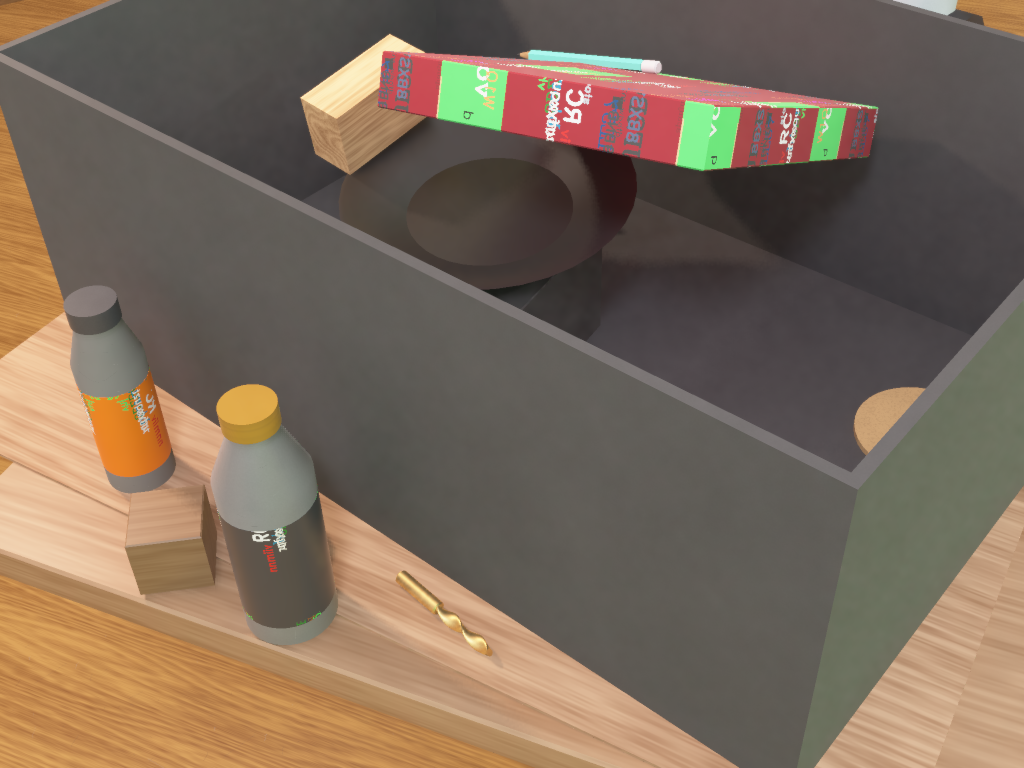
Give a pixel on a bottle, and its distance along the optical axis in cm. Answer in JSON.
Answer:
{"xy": [118, 392], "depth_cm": 74.3}

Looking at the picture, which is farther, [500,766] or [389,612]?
[500,766]

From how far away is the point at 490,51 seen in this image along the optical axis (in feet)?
3.467

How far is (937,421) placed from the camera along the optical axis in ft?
1.753

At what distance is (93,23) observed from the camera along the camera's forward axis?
0.824m

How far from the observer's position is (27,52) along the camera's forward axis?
2.611 ft

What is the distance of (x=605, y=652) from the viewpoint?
666 mm

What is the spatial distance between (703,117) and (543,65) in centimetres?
20.1

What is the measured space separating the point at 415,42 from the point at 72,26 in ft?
1.093

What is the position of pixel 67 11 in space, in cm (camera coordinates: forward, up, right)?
(294.9, 87.0, -103.8)

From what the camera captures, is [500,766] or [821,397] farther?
[500,766]

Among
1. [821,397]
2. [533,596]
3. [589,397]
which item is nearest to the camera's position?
[589,397]

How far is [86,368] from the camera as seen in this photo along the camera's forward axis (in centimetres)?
73.3

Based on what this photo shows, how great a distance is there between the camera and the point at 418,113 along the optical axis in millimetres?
726

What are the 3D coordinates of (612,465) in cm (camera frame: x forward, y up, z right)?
(57.5, -3.7, 4.6)

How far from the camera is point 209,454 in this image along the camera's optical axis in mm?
822

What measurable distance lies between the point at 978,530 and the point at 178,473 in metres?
0.489

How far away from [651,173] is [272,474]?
0.493m
